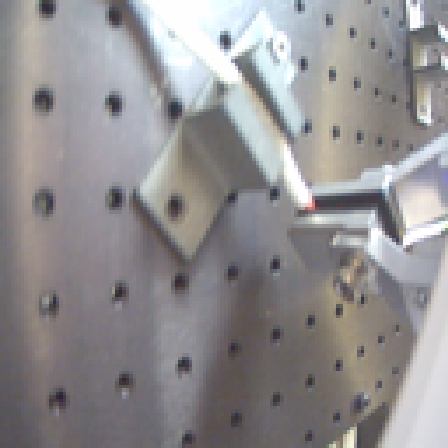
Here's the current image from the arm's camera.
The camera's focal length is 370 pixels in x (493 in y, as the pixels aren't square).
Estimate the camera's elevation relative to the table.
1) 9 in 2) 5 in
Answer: 2
